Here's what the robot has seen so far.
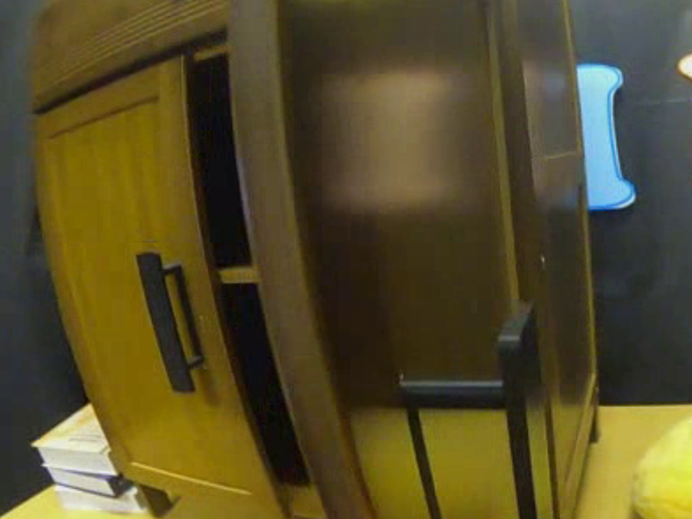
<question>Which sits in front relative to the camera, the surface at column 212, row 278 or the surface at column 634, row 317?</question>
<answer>The surface at column 212, row 278</answer>
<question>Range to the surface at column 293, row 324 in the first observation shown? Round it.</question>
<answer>11 centimeters</answer>
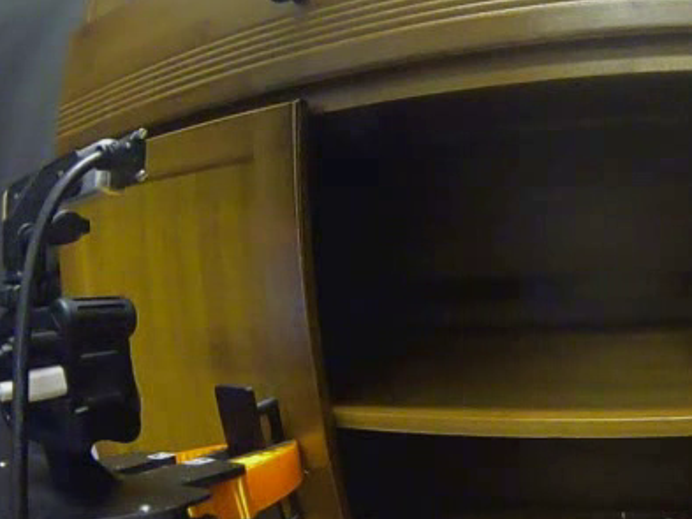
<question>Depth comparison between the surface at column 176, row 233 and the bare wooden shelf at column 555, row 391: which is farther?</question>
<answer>The surface at column 176, row 233</answer>
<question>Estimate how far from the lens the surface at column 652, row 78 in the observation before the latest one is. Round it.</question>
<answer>88 centimeters</answer>
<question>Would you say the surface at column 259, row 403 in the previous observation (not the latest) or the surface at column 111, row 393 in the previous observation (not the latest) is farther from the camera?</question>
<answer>The surface at column 111, row 393 in the previous observation (not the latest)</answer>
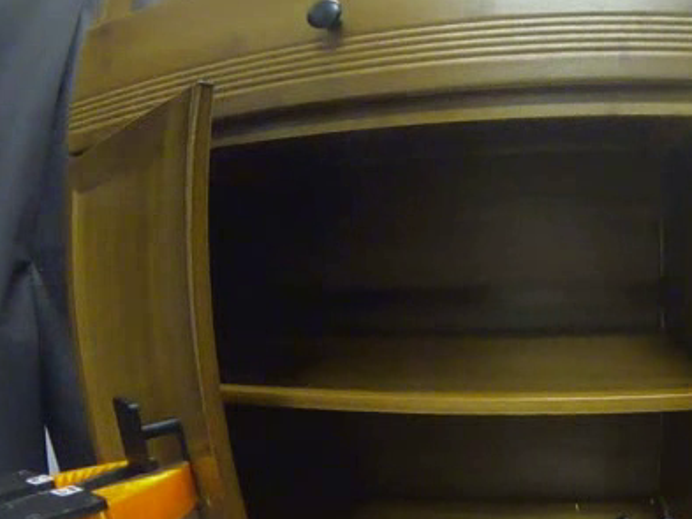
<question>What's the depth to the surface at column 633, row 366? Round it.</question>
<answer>41 centimeters</answer>
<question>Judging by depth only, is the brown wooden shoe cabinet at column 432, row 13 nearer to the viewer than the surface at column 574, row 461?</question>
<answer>Yes</answer>
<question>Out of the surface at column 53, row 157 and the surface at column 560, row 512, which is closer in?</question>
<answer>The surface at column 560, row 512</answer>
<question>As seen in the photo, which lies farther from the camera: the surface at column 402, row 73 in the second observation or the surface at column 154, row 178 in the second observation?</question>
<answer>The surface at column 154, row 178 in the second observation</answer>
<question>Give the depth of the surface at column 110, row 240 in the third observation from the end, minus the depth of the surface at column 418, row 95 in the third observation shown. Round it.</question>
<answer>19 centimeters</answer>
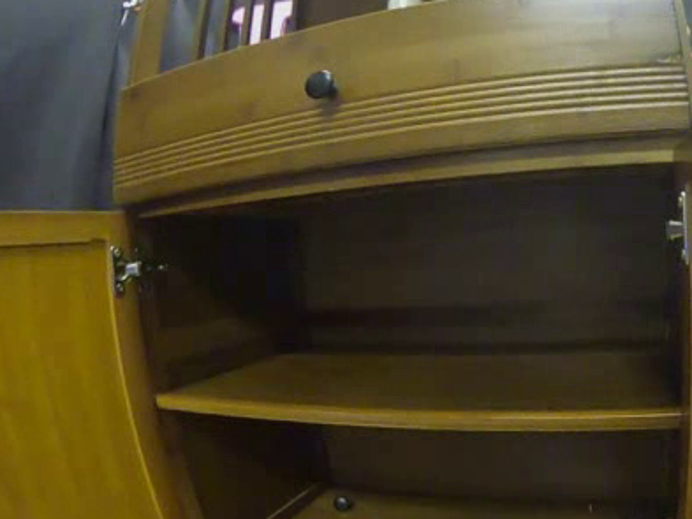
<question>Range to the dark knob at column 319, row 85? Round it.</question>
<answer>45 centimeters</answer>
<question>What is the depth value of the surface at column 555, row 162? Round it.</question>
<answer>39 centimeters</answer>
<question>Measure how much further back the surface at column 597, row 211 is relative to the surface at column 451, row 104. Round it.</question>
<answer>28 centimeters</answer>
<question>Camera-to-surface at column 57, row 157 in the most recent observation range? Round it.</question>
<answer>117 centimeters</answer>
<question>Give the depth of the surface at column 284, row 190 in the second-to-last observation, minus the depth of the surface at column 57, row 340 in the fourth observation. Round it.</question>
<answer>25 centimeters</answer>
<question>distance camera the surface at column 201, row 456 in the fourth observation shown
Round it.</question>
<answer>65 centimeters</answer>
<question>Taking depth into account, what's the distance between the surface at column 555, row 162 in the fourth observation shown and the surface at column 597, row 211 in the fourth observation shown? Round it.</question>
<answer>36 centimeters</answer>
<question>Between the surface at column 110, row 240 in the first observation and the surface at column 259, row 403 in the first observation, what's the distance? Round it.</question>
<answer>24 centimeters</answer>
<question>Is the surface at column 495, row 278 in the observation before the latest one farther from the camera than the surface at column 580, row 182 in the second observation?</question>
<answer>Yes</answer>
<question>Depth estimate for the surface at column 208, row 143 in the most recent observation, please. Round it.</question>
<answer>52 centimeters</answer>
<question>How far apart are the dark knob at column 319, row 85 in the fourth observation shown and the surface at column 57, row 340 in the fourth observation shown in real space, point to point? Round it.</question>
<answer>36 centimeters</answer>
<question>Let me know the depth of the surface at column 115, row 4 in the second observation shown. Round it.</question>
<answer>50 centimeters</answer>
